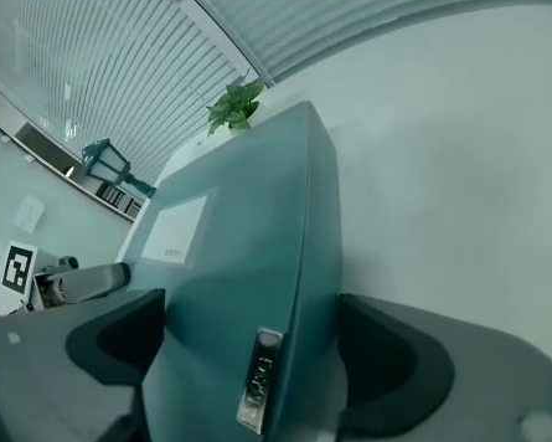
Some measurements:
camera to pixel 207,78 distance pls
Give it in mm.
Around 349 millimeters
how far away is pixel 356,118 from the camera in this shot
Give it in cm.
Around 16.9 centimeters
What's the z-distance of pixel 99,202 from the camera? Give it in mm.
Around 1230 millimeters
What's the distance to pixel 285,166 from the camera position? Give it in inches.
Around 3.9 inches
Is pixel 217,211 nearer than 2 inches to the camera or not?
No
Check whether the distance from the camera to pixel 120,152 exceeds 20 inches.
Yes
